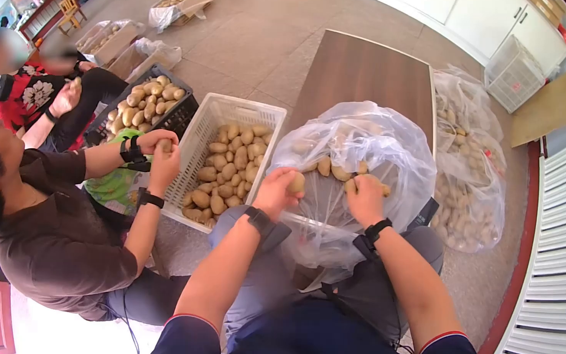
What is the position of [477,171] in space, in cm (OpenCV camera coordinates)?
(100.5, -5.0, 91.3)

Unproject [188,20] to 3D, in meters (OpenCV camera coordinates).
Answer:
(-0.704, -1.217, 1.407)

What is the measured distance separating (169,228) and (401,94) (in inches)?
44.08

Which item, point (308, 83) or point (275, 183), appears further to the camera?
point (308, 83)

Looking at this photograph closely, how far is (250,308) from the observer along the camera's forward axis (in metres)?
0.459

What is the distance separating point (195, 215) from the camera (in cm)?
80.1

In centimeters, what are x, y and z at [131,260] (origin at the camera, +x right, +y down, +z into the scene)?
(-32.3, 17.2, 40.5)

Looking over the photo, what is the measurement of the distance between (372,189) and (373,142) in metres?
0.151

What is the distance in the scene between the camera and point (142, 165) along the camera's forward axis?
610mm

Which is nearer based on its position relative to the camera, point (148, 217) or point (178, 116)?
point (148, 217)

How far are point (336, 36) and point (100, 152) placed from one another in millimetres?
1075

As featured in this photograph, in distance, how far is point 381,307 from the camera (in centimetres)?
44.6

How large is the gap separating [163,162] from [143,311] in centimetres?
37.4

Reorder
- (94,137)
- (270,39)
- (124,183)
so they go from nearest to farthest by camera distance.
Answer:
(124,183)
(94,137)
(270,39)

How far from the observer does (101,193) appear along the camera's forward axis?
0.573 m

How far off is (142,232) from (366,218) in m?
0.514

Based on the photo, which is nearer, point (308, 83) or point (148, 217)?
point (148, 217)

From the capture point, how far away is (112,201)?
0.605 metres

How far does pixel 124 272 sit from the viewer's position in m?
0.385

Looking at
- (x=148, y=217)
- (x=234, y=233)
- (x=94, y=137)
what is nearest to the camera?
(x=234, y=233)

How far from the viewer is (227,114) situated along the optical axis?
0.898 meters

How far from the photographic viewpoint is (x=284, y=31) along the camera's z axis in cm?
132.8

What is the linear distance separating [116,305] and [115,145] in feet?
1.490
